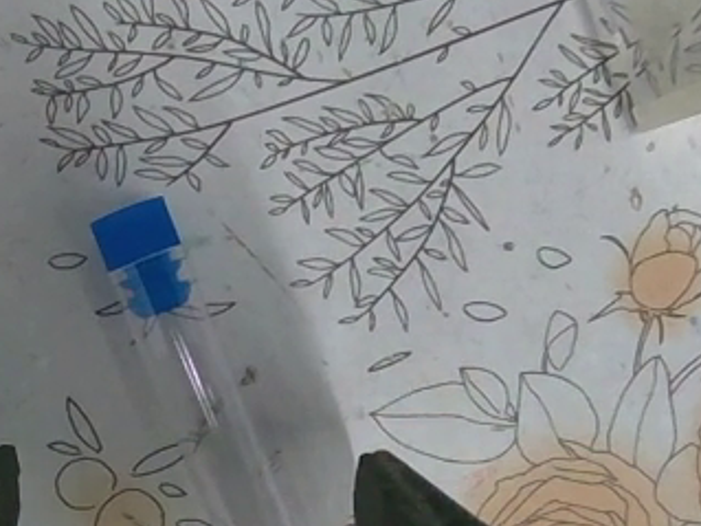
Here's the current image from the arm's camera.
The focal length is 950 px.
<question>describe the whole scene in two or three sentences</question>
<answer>a see-through tube with a blue top is lying on a pale surface decorated with line-drawn branches, leaves and peachy orange flowers. two dark gripper fingers poke in from the bottom, and part of a pale, see-through object shows in the top right corner. a soft shadow falls across the left side.</answer>
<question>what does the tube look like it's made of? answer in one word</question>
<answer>plastic</answer>
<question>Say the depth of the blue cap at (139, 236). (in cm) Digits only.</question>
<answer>14.5</answer>
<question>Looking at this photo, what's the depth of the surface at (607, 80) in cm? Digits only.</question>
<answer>17.7</answer>
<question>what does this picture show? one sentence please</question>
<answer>a clear tube with a blue cap lies on a white surface printed with leafy branches and orange flowers, with dark gripper tips at the bottom edge.</answer>
